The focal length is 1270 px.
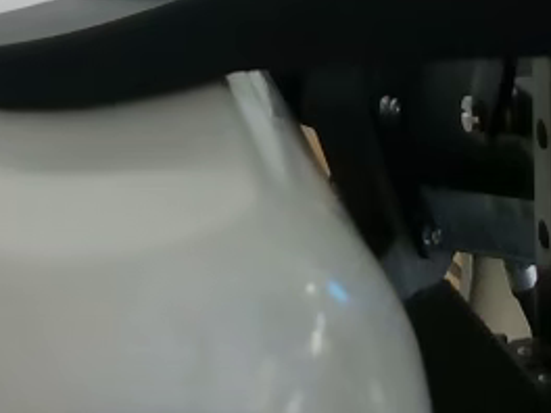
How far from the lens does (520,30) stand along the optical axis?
5.80 inches

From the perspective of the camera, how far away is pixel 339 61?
0.149 meters

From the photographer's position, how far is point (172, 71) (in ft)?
0.487

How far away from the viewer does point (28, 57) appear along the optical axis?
14.8cm

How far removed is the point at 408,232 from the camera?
55.1cm

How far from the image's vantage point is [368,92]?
0.517 metres

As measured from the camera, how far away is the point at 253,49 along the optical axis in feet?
0.487

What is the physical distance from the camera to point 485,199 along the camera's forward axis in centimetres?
53.1
